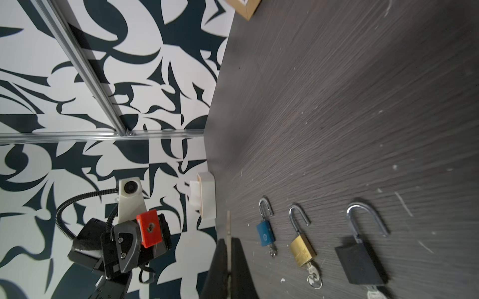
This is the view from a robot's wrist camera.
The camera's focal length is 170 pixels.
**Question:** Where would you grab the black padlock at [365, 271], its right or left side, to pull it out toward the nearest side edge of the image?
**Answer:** right

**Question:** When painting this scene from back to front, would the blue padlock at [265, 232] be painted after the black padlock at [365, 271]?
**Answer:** no

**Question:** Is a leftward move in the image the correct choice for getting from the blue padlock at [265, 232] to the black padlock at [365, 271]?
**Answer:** no

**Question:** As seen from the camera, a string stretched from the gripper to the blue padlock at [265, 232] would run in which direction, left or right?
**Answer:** right

